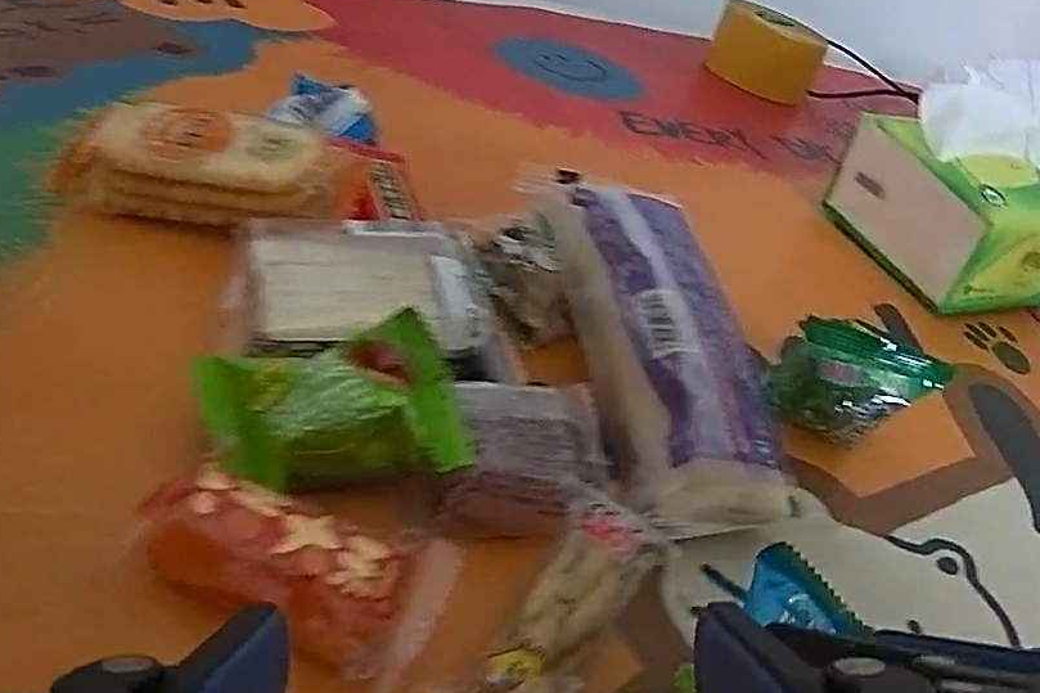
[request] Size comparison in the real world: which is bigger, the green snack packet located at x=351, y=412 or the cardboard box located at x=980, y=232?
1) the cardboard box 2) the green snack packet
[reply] 1
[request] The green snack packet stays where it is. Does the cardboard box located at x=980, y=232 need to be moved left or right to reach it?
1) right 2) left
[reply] 2
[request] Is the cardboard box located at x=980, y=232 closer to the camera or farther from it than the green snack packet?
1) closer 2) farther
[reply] 2
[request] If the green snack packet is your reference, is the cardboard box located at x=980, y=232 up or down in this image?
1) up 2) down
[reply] 1
